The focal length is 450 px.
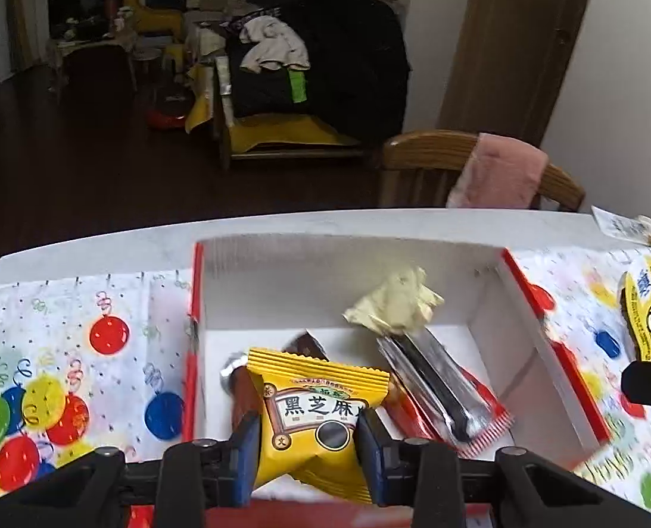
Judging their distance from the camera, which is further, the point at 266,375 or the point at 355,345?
the point at 355,345

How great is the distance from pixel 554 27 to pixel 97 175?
2.603 m

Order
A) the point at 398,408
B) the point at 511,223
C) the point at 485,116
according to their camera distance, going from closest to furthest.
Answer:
the point at 398,408 < the point at 511,223 < the point at 485,116

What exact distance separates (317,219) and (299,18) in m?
1.538

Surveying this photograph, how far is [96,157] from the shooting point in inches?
81.69

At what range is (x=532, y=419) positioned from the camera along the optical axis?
330 mm

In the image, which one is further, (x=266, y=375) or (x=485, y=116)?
(x=485, y=116)

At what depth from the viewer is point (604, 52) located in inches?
36.34

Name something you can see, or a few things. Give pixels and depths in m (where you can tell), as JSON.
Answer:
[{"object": "crumpled pale wrapper", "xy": [395, 300], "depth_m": 0.366}, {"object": "yellow sesame packet", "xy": [315, 422], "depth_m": 0.143}, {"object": "open white box", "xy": [505, 336], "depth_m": 0.385}, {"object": "brown wrapper", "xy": [306, 345]}, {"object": "table", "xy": [89, 253], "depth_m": 0.471}]

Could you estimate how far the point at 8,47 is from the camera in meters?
3.102

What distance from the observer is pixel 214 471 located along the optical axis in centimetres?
9.7

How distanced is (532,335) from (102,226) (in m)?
1.709

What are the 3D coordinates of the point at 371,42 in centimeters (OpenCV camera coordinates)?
(20.7, -97.6, 177.5)

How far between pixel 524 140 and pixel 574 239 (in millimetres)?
2266

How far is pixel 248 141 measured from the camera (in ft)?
6.335

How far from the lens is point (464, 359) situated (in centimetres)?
42.4

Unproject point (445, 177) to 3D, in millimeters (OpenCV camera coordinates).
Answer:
(244, -181, 881)

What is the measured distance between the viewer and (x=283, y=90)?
1.745 m
